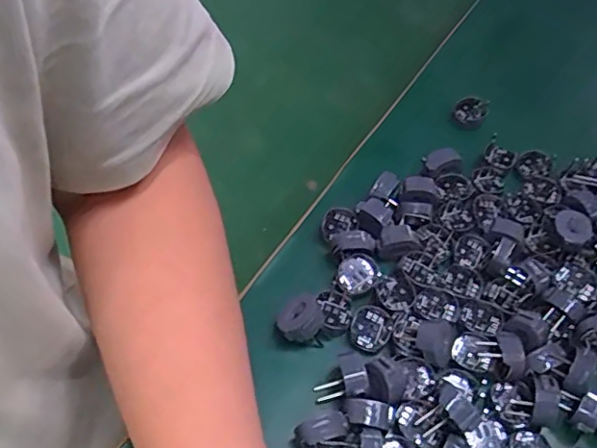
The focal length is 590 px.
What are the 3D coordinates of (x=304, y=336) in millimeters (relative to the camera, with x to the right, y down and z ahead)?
(4, 69, 360)

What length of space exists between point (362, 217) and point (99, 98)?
19.5cm

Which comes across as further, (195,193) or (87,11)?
(195,193)

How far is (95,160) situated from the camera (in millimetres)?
308

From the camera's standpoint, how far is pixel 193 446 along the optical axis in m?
0.275

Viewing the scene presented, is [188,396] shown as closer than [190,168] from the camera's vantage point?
Yes

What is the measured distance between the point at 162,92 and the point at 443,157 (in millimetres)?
222

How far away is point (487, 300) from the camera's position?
1.268 feet

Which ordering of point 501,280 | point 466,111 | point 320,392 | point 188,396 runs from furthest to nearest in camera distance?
point 466,111 > point 501,280 > point 320,392 > point 188,396

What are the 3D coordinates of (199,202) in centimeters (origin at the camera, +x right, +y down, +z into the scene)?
(-6.0, -1.3, 36.1)

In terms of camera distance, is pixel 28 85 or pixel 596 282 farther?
pixel 596 282

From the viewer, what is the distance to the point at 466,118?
1.604 feet

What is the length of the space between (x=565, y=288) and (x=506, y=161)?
0.395ft

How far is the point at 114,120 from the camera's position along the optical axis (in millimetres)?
287

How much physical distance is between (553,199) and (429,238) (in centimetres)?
10.5

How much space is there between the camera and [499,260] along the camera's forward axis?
39.6 cm

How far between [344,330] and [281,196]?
1.048 m

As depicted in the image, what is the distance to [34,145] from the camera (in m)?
0.269

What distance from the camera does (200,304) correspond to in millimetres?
324

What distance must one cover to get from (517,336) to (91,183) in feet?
0.871

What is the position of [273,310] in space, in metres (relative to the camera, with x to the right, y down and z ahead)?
(-0.015, 0.054, 0.371)

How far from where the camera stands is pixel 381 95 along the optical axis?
5.089ft

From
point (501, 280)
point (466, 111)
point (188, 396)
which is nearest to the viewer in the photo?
point (188, 396)
